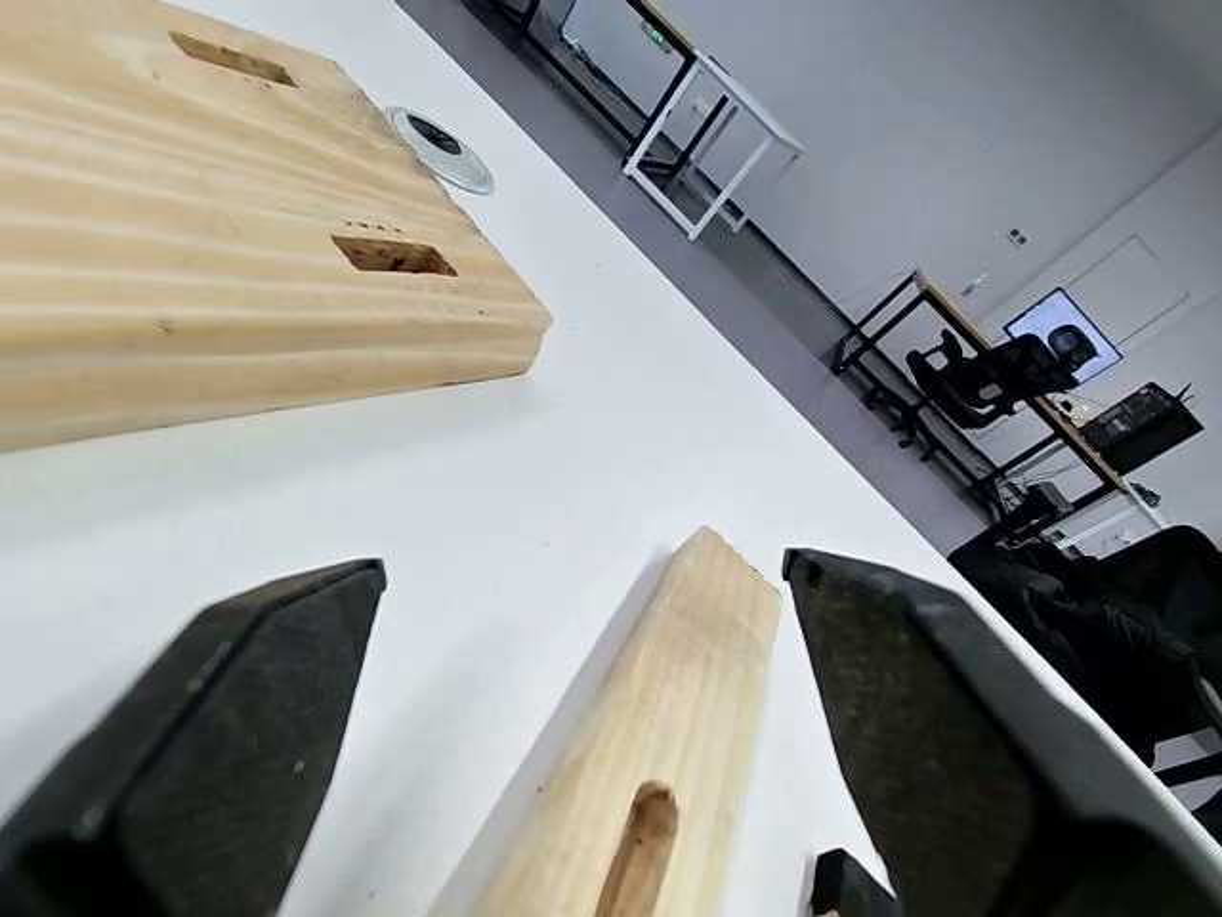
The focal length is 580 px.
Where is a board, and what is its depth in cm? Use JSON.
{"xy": [631, 830], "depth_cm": 11.9}
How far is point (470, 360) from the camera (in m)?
0.197
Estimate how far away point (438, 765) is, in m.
0.123
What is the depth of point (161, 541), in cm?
11.6
